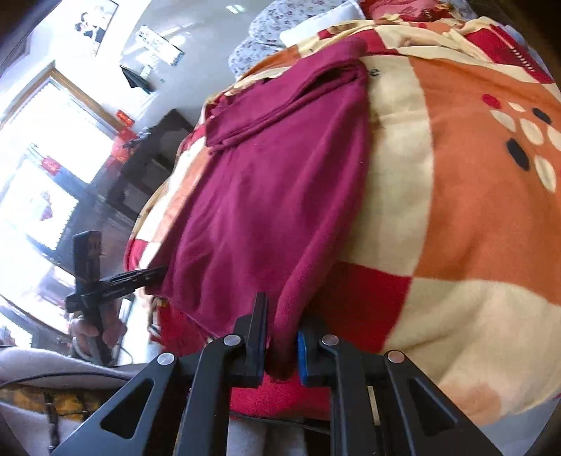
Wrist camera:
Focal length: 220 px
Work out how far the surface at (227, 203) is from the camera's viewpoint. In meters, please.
0.269 meters.

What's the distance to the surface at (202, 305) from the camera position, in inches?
7.5 inches.

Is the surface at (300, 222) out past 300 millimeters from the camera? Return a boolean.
False

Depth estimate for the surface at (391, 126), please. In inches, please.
6.6 inches.

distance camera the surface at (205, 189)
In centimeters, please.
36.4 centimeters.

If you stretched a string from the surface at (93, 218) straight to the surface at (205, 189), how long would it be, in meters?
2.386 meters.

